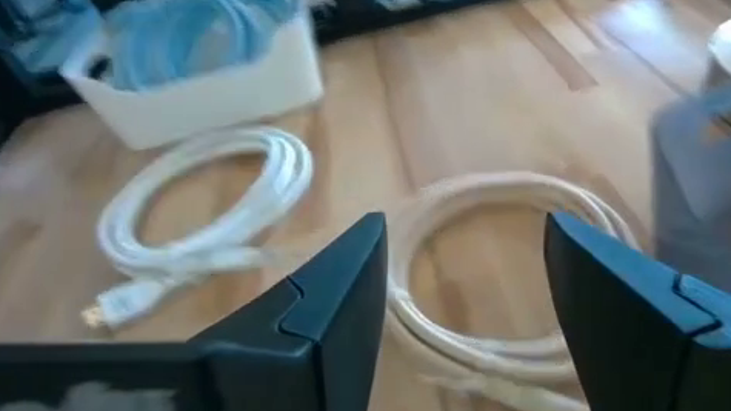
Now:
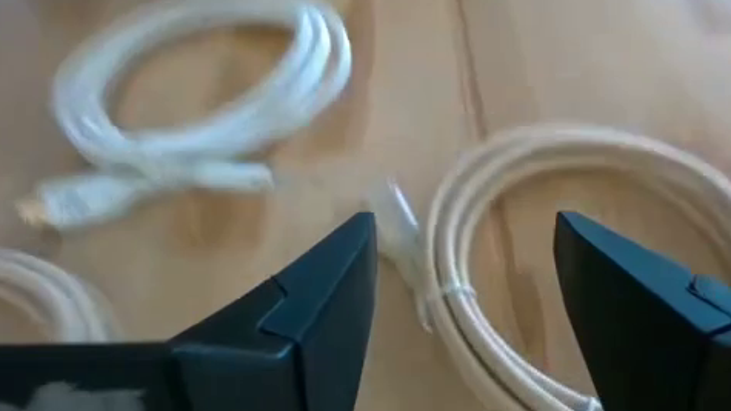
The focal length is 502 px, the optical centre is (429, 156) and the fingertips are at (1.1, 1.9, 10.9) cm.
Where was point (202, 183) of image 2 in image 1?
[215, 268]
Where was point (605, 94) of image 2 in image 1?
[501, 149]
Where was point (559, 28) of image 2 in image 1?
[465, 111]
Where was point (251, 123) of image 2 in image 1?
[246, 220]
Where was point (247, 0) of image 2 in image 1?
[230, 138]
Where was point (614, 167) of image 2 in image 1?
[512, 198]
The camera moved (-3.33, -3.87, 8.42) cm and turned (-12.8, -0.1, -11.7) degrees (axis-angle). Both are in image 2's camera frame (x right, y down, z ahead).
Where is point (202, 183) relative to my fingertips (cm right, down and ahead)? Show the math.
In image 1: (215, 268)
Lens distortion: small
Corrected for the turn = (215, 268) rotated by (12.8, 0.1, 11.7) degrees = (212, 110)
Shift in y = 110 - 183 = -73 px
Pixels from centre = 110 - 156 = -46 px
Depth = (focal length * move down - pixels from centre * move ahead) / shift = (502 * (-3.87) - (-46) * 8.42) / (-73) = (-1942.74 - (-387.32)) / (-73) = -1555.42 / (-73) = 21.3 cm
Right of the camera = (x - centre x) * depth / focal length = (202 - 429) * 21.3 / 502 = -9.6 cm
Down from the camera = (y - centre y) * depth / focal length = (183 - 156) * 21.3 / 502 = 1.1 cm
From the fingertips = (right, down, depth) - fingertips = (-9.6, 1.1, 21.3) - (1.1, 1.9, 10.9) = (-10.7, -0.8, 10.4) cm
Would the fingertips close on that exact spot? no
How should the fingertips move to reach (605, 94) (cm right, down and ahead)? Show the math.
In image 1: (501, 149)
Lens distortion: small
Corrected for the turn = (501, 149) rotated by (12.8, 0.1, 11.7) degrees = (515, 51)
Shift in x = 515 - 605 = -90 px
Pixels from centre = 515 - 429 = 86 px
Depth = (focal length * move right - pixels from centre * move ahead) / shift = (502 * (-3.33) - 86 * 8.42) / (-90) = (-1671.66 - 724.12) / (-90) = -2395.78 / (-90) = 26.6 cm
Right of the camera = (x - centre x) * depth / focal length = (605 - 429) * 26.6 / 502 = 9.3 cm
Down from the camera = (y - centre y) * depth / focal length = (94 - 156) * 26.6 / 502 = -3.3 cm
From the fingertips = (right, down, depth) - fingertips = (9.3, -3.3, 26.6) - (1.1, 1.9, 10.9) = (8.2, -5.2, 15.7) cm
Would the fingertips close on that exact spot? no
